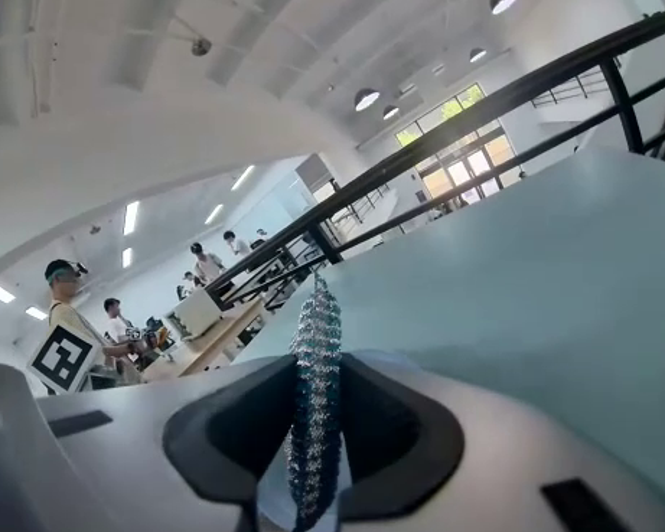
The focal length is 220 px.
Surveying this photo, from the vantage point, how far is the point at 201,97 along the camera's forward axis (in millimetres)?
2414

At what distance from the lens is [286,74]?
3265 mm

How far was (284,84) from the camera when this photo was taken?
3.512 metres

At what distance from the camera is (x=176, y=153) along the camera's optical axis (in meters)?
2.028

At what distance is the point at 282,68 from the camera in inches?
120.90

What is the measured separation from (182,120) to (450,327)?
3449 millimetres

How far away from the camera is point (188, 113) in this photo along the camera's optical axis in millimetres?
2214

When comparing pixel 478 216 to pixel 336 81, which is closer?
pixel 478 216

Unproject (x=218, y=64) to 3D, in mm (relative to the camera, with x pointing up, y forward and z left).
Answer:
(3078, 2291, 1710)

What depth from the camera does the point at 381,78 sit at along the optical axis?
4437 mm

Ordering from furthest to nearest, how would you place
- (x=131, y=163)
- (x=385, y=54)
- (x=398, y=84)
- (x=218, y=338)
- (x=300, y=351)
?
(x=398, y=84) → (x=385, y=54) → (x=131, y=163) → (x=218, y=338) → (x=300, y=351)

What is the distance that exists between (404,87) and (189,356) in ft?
22.736

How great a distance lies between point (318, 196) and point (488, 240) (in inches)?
217.73

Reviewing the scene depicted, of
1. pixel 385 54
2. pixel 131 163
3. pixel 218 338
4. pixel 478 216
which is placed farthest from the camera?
pixel 385 54

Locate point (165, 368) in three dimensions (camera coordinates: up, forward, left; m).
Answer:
(-0.671, 1.106, 1.045)

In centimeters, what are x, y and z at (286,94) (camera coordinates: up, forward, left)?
(368.8, 383.5, 95.4)

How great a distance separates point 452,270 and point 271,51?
4320mm

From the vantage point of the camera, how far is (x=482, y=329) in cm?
27.0

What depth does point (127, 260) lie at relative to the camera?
4312mm

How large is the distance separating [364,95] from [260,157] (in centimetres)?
214.5

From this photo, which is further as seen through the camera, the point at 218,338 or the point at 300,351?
the point at 218,338

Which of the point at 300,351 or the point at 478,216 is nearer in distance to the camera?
the point at 300,351

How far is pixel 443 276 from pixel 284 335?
46.5 centimetres
